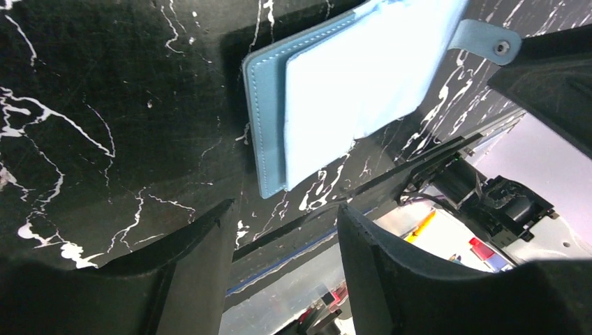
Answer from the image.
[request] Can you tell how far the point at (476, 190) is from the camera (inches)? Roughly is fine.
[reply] about 17 in
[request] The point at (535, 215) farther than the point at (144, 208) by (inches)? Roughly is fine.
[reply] about 9 in
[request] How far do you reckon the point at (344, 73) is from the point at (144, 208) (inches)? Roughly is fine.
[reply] about 5 in
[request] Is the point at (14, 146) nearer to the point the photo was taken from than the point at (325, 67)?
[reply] yes
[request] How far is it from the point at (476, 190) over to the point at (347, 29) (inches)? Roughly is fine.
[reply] about 16 in
